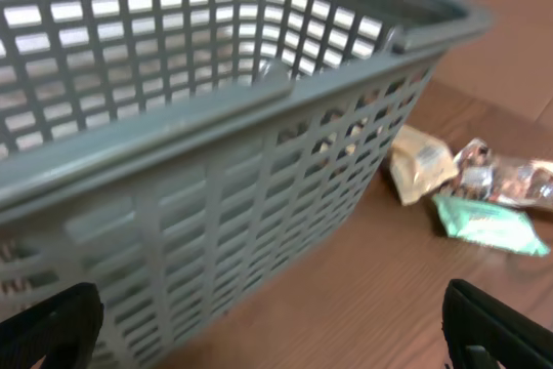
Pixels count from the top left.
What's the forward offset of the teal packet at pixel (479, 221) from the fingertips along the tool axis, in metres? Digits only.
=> 0.299
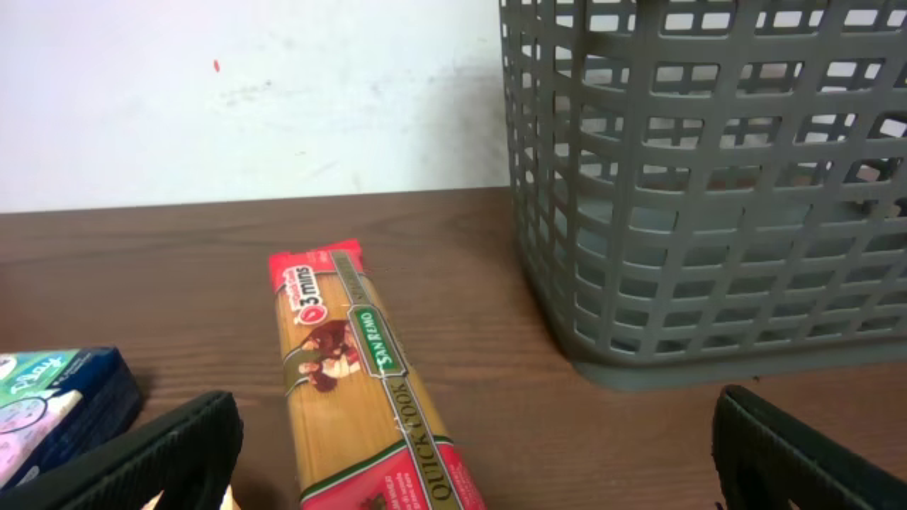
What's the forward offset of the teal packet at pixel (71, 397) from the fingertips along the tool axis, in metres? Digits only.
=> 0.121
